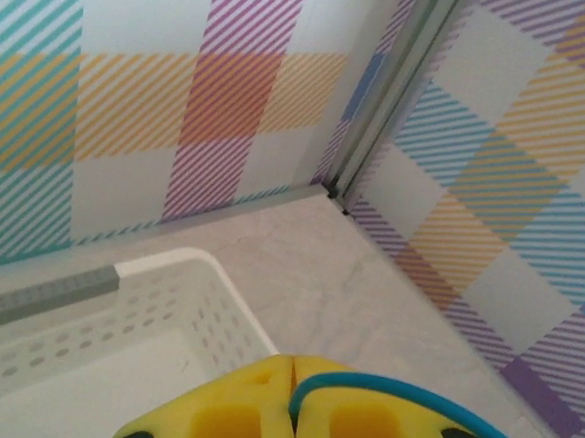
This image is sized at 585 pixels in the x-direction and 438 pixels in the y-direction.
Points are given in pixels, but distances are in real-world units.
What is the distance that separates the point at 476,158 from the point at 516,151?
0.042m

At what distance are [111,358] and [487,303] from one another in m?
0.395

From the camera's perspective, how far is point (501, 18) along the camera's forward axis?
0.437m

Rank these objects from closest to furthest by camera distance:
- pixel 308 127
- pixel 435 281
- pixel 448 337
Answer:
1. pixel 448 337
2. pixel 308 127
3. pixel 435 281

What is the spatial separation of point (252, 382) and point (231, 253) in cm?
36.3

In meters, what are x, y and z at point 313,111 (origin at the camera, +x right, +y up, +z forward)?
(0.023, 0.115, 0.489)

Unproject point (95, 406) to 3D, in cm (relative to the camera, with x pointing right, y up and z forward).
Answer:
(-12.7, -12.1, 29.7)

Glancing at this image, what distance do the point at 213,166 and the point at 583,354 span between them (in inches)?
16.04

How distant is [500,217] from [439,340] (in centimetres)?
14.5

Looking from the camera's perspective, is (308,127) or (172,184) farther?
(308,127)

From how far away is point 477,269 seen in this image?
0.517 metres

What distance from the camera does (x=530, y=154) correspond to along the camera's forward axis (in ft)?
1.469

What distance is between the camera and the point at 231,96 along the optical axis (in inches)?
15.58

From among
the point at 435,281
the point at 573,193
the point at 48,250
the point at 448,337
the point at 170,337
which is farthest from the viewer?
the point at 435,281

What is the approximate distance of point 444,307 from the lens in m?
0.559

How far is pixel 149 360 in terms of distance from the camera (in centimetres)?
33.1

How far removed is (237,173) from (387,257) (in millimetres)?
242

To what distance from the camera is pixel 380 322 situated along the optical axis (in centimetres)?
44.4

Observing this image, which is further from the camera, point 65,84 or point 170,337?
point 170,337

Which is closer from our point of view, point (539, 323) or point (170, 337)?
point (170, 337)

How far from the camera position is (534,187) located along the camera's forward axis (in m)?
0.452

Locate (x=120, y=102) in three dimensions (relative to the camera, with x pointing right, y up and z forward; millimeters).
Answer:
(-125, 84, 330)

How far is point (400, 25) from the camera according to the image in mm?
473
